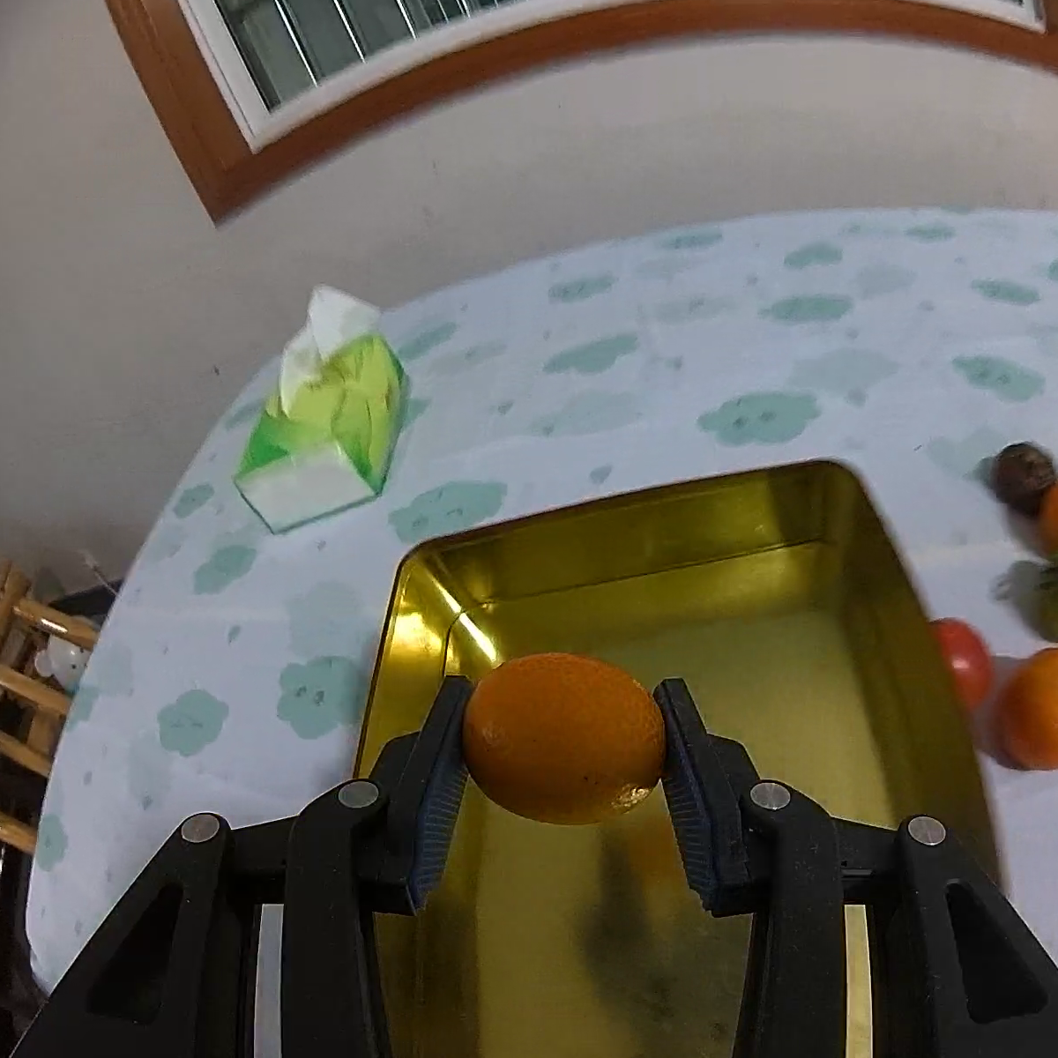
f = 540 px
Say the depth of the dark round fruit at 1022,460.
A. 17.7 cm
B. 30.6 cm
A
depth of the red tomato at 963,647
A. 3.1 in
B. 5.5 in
B
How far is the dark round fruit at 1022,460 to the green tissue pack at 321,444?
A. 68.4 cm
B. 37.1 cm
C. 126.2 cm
B
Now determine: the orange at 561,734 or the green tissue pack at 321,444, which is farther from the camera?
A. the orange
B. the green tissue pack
B
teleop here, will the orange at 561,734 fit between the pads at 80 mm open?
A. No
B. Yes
B
